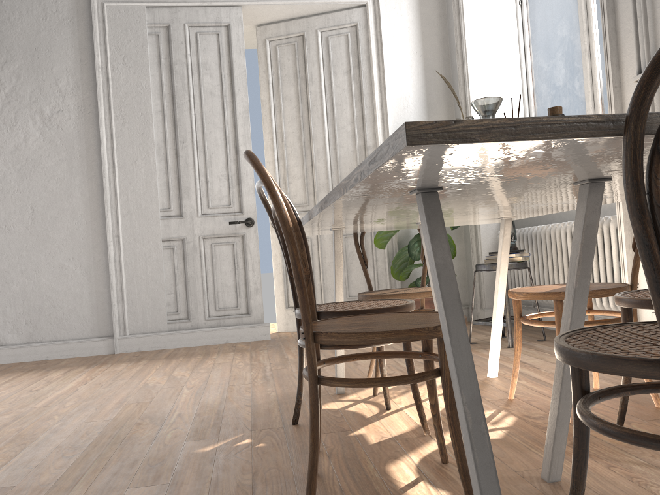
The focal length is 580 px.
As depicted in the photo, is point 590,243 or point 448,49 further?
point 448,49

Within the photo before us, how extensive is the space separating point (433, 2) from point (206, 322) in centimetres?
341

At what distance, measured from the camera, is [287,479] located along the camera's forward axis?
166cm

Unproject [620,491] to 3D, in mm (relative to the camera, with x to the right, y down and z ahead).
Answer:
(714, 600, 1415)

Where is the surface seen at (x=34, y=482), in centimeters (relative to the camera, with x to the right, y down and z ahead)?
(-91, 73, 178)

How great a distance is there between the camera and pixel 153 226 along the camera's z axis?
186 inches

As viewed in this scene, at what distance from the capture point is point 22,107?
463 cm

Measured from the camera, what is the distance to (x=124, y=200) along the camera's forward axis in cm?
471

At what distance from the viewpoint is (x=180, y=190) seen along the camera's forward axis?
4.80 m

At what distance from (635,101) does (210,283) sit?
4.36 meters

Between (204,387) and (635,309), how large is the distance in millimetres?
2069

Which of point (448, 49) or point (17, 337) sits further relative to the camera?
point (448, 49)

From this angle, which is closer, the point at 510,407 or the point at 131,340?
the point at 510,407

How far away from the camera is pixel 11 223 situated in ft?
15.0

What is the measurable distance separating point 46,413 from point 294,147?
3204 mm

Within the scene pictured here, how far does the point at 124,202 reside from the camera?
4708mm

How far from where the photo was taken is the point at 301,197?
5.22 meters

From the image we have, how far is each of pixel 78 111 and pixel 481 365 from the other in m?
3.68

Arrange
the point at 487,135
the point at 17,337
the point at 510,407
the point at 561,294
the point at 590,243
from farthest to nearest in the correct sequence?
1. the point at 17,337
2. the point at 510,407
3. the point at 561,294
4. the point at 590,243
5. the point at 487,135

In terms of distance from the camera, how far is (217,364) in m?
3.74

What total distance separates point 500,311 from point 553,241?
1.36m

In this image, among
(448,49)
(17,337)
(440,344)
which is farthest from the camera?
(448,49)

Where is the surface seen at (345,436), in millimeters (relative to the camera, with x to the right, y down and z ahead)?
(53, 662, 2021)
